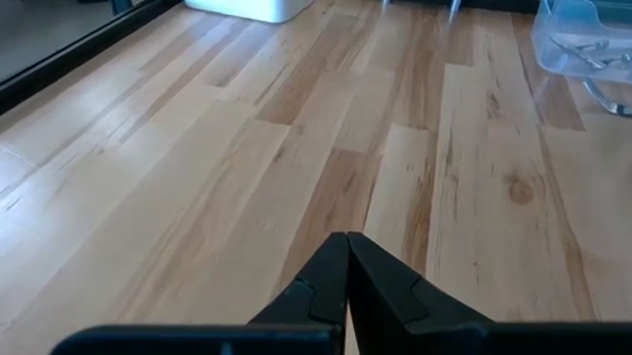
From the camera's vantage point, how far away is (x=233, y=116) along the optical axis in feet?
1.173

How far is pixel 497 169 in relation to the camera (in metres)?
0.305

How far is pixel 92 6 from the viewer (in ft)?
9.917

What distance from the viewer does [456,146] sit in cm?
32.6

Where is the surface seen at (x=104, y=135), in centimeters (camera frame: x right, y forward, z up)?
(-19.3, 33.5, 3.8)

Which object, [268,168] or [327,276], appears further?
[268,168]

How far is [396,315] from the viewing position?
0.060 meters

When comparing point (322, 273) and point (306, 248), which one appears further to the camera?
point (306, 248)

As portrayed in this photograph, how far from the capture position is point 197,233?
255mm

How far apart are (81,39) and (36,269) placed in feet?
1.068

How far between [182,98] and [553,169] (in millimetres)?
353

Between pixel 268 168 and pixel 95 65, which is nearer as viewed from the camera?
pixel 268 168

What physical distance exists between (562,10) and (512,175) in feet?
0.717

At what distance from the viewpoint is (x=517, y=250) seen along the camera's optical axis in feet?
0.809

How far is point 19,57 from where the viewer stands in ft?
7.789

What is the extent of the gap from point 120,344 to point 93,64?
0.496m

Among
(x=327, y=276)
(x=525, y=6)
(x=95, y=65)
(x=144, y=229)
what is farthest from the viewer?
(x=525, y=6)

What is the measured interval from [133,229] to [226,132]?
0.123 metres

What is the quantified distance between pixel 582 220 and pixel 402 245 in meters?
0.138

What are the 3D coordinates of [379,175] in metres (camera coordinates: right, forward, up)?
(0.051, 0.299, 0.002)

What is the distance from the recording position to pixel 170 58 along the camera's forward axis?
44.7 cm

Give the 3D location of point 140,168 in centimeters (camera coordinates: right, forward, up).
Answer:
(-14.6, 30.3, 0.7)

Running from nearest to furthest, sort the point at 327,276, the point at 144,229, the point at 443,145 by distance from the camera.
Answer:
the point at 327,276 < the point at 144,229 < the point at 443,145
